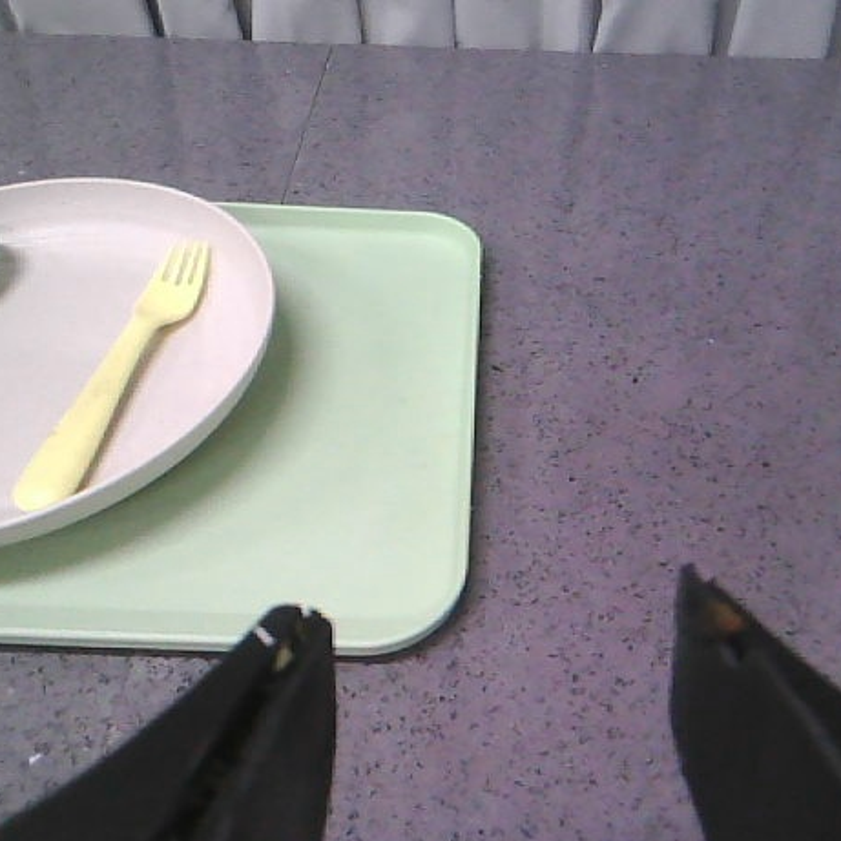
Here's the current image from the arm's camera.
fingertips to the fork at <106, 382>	322 millimetres
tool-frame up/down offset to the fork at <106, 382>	52 millimetres down
